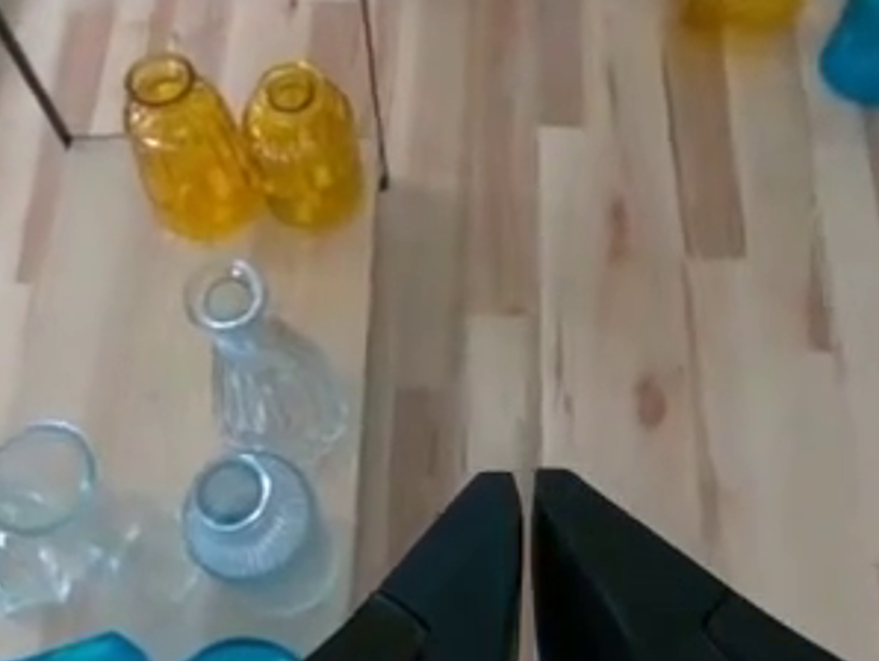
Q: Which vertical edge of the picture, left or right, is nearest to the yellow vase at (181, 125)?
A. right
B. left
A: B. left
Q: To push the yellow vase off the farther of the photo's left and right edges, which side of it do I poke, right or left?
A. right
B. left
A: B. left
